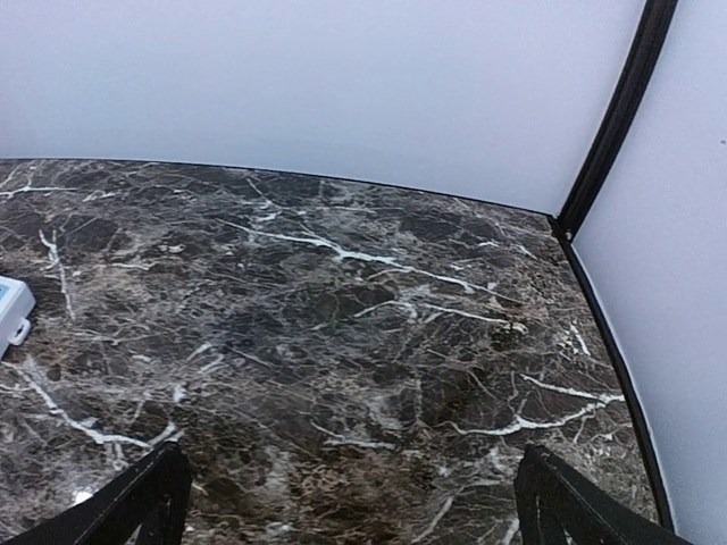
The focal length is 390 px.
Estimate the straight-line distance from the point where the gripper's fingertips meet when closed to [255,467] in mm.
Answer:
169

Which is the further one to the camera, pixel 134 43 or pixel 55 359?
pixel 134 43

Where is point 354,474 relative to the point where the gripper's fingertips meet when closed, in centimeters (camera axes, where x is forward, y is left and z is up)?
(14.2, -0.1, -8.1)

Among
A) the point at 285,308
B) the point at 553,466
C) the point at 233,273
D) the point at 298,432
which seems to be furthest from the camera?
the point at 233,273

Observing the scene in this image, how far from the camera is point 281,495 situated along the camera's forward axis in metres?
0.218

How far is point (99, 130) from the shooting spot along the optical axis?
0.481 m

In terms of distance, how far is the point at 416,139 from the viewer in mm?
490

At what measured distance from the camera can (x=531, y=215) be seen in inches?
19.93

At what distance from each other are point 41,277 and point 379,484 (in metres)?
0.371

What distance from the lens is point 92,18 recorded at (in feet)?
1.201

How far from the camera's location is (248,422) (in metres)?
0.252

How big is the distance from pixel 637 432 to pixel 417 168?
423mm

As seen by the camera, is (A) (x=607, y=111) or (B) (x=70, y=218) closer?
(B) (x=70, y=218)

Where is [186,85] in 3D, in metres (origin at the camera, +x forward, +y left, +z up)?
(0.445, 0.221, 0.250)

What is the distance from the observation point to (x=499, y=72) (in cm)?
41.7

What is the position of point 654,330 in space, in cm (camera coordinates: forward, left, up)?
(34.9, -34.4, -6.5)

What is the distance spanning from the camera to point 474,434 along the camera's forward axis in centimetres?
26.6

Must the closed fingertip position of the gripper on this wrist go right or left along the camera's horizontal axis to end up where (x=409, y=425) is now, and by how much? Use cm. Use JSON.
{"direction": "right", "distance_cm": 4.1}

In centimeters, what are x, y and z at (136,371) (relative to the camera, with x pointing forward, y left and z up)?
(26.4, 16.7, -7.6)

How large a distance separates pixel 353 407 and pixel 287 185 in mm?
298

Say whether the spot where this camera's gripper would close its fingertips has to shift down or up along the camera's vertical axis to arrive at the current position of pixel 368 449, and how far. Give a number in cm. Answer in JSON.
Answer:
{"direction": "down", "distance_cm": 6.9}

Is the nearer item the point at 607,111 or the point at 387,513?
the point at 387,513

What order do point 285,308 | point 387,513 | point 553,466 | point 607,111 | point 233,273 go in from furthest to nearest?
1. point 607,111
2. point 233,273
3. point 285,308
4. point 387,513
5. point 553,466

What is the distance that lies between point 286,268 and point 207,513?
230 millimetres

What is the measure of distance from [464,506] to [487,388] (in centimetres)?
10.3

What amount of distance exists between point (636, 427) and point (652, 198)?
0.891 feet

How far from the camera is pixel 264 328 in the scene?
31.4 cm
